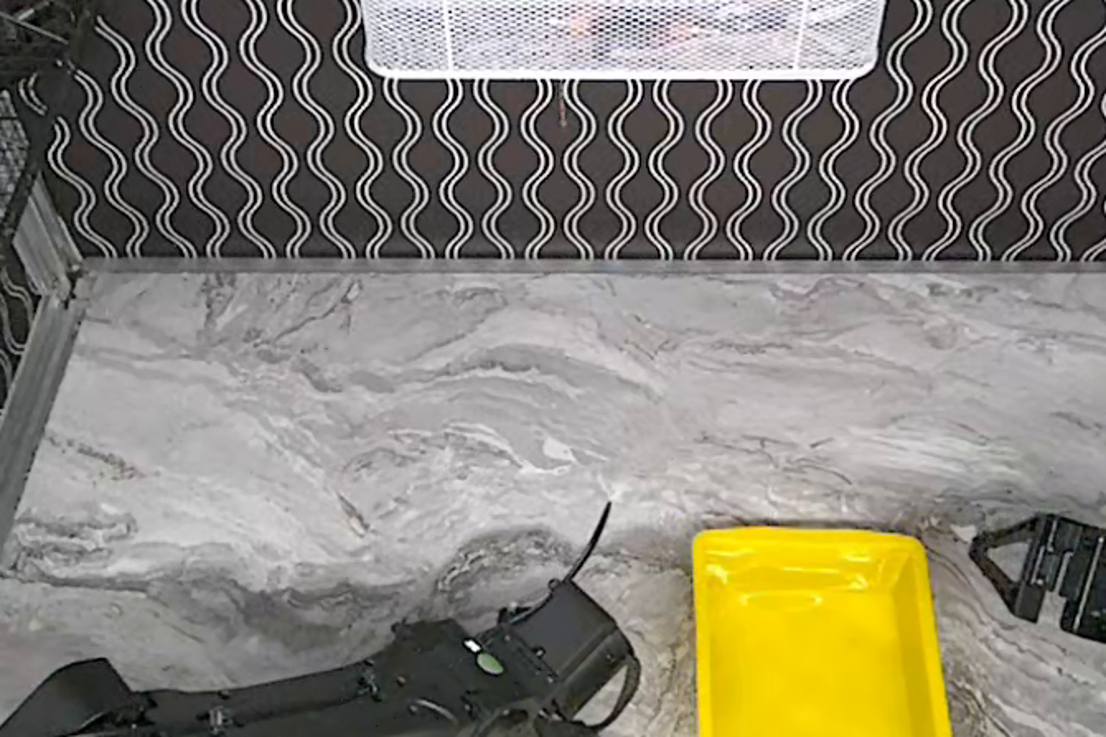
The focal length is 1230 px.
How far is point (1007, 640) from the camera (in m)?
0.975
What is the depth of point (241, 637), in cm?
97.5
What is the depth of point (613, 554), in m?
1.024
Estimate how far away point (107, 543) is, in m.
1.029
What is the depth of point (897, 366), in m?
1.156
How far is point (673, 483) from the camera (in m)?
1.069
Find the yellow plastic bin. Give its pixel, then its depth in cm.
(831, 727), 90.5 cm
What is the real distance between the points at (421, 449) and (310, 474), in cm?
9.8
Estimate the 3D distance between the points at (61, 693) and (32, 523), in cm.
61.8
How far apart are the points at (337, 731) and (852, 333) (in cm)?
75.6
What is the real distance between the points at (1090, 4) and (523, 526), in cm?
65.7
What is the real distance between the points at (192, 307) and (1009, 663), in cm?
81.0
